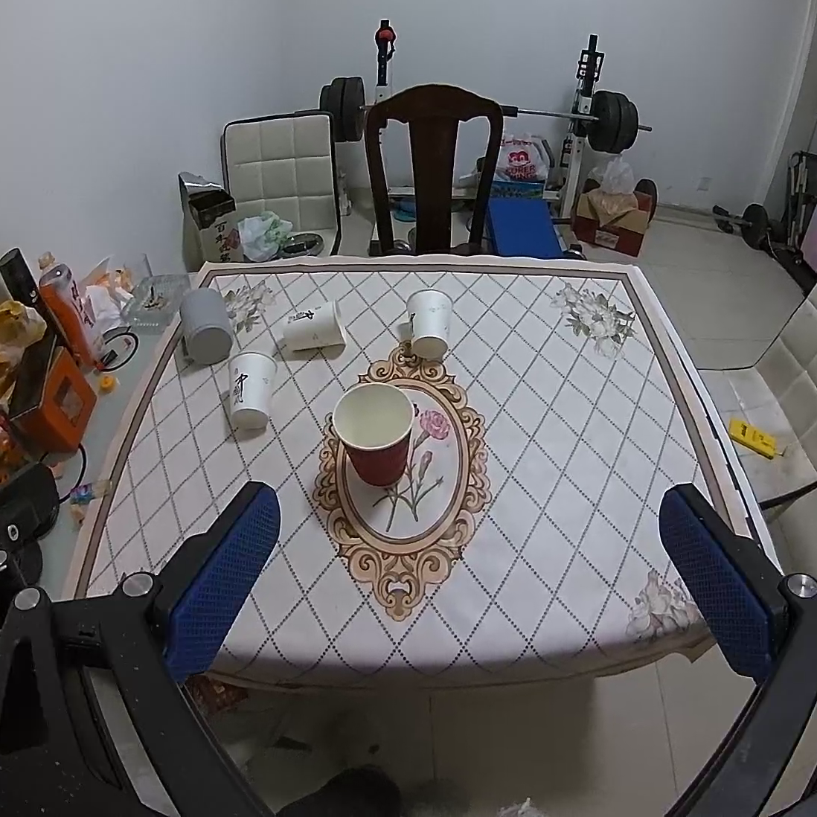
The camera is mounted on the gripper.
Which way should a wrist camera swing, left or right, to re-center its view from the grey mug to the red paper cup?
Right.
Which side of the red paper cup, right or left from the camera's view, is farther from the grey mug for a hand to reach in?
Right.
